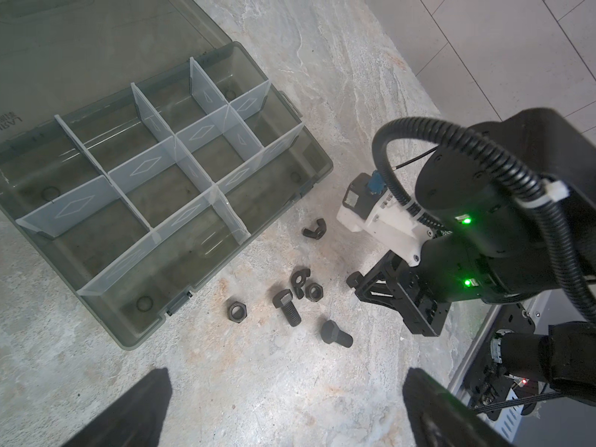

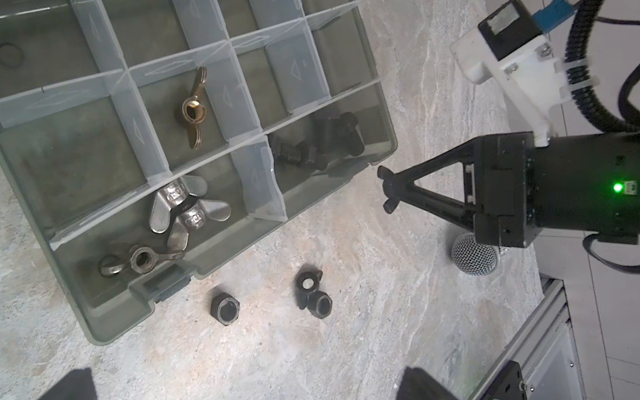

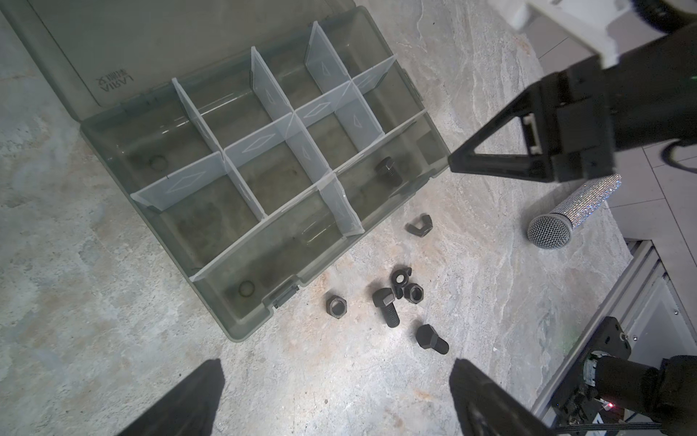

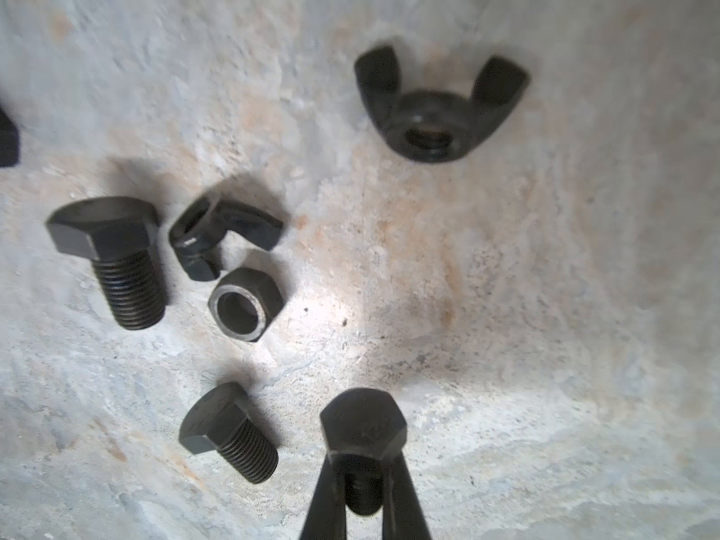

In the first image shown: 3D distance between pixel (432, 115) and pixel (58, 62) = 605 millimetres
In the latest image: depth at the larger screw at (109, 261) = 95 millimetres
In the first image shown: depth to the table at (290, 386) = 288 millimetres
